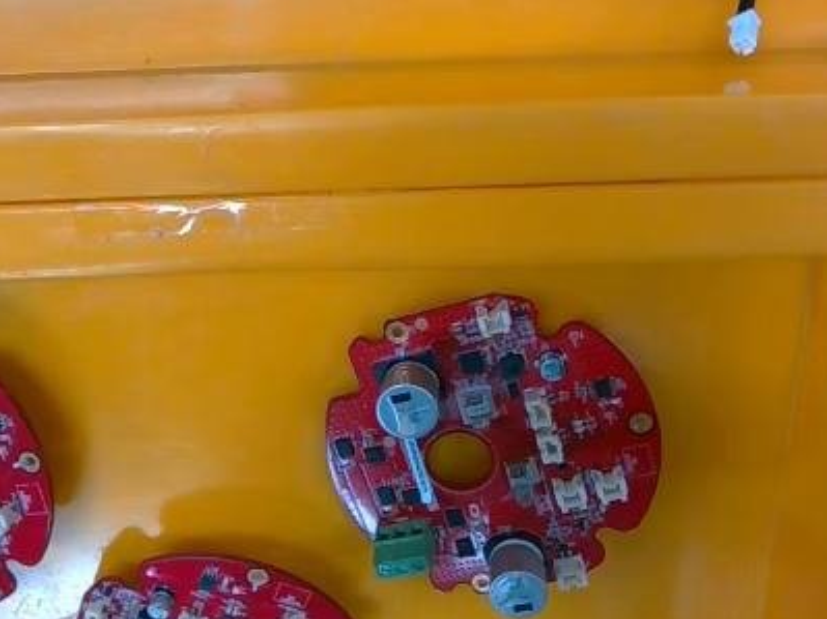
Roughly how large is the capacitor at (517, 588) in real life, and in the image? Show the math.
Real size ≈ 2.1 cm
Opposite edges: (517, 537), (517, 617)
Apparent size = 617 - 537 = 80 px
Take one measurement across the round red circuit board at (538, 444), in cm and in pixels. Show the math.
Real size ≈ 9.1 cm
Opposite edges: (328, 444), (660, 444)
Apparent size = 660 - 328 = 332 px
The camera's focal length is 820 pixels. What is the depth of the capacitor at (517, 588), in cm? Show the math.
Distance from the camera = focal length * real size / apparent size = 820 * 2.1 / 80 = 21.5 cm
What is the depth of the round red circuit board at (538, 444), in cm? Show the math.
Distance from the camera = focal length * real size / apparent size = 820 * 9.1 / 332 = 22.5 cm
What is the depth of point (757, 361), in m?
0.225
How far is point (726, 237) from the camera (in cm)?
15.1
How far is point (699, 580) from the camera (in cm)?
24.7
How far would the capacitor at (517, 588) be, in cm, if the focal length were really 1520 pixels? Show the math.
Distance from the camera = focal length * real size / apparent size = 1520 * 2.1 / 80 = 39.9 cm
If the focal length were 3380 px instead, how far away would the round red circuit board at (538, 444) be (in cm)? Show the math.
Distance from the camera = focal length * real size / apparent size = 3380 * 9.1 / 332 = 92.6 cm
